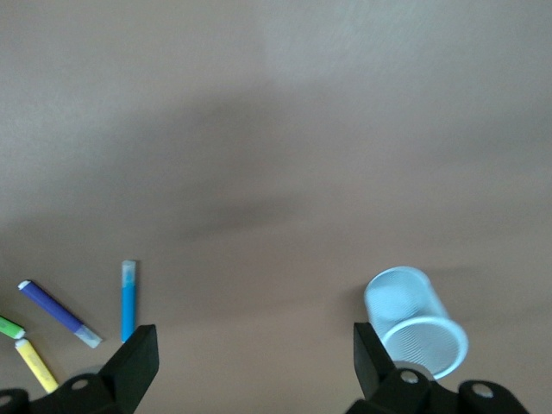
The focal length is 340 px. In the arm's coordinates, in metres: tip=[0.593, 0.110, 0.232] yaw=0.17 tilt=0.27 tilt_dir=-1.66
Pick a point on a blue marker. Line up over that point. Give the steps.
Blue marker: pixel (129, 265)
Spot straight below the gripper: (280, 185)
Gap right in the picture ~ -0.194 m
Gap up in the picture ~ -0.106 m
Picture right, in the arm's axes = (cos(yaw), sin(yaw)) = (cos(0.17), sin(0.17)) = (0.986, 0.169)
Picture up, in the arm's axes = (-sin(yaw), cos(yaw)) = (-0.169, 0.986)
Move = gap right * picture right + gap up * picture up = -0.194 * (0.986, 0.169) + (-0.106) * (-0.169, 0.986) = (-0.173, -0.137) m
Goal = tip + move = (0.593, 0.110) + (-0.173, -0.137) = (0.420, -0.027) m
Distance to move = sqrt((-0.173)**2 + (-0.137)**2) = 0.221 m
Already lined up (within 0.02 m)? 0.221 >= 0.02, so no
